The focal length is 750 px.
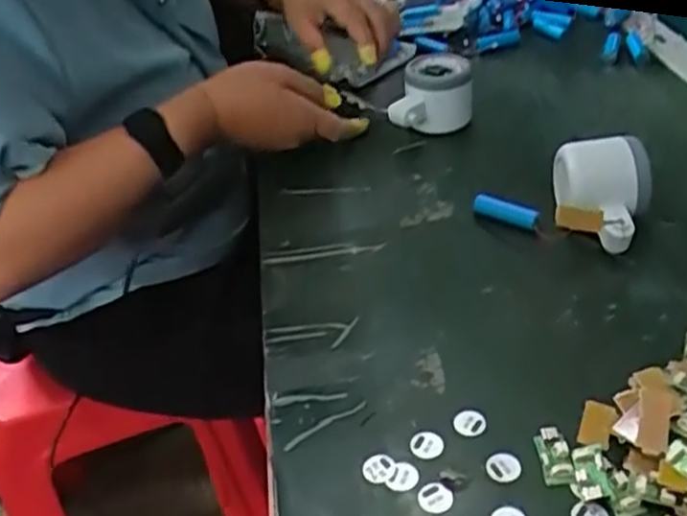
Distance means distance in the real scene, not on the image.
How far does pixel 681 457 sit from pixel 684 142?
0.452m

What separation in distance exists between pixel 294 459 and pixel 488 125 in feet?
1.696

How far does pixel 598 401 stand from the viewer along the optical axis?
411mm

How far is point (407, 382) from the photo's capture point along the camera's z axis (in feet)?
1.454

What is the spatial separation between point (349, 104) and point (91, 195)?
0.297 metres

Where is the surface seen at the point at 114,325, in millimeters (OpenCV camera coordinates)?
(-239, 71, 798)

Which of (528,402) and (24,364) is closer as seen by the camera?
(528,402)

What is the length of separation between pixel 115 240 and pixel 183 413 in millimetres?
261

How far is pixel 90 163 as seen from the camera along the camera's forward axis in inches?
23.53

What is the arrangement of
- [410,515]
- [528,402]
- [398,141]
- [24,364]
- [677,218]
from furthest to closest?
1. [24,364]
2. [398,141]
3. [677,218]
4. [528,402]
5. [410,515]

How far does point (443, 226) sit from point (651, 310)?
0.595 feet

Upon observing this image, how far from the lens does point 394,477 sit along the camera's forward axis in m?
0.385

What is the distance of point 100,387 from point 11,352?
0.331 feet

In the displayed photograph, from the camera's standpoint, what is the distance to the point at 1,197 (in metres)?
0.577

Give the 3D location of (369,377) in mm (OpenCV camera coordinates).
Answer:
(16, 71, 449)

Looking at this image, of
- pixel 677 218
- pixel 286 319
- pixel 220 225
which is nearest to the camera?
pixel 286 319

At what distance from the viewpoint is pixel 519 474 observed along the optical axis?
1.251 ft

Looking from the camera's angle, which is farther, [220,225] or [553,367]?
[220,225]

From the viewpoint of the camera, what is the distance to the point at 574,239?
54.4 cm

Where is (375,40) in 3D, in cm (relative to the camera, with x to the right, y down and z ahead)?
(3.6, -24.6, 84.9)

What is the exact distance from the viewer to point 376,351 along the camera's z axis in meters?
0.469

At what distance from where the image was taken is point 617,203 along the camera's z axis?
0.543 meters

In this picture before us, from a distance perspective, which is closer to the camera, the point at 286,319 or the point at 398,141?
the point at 286,319
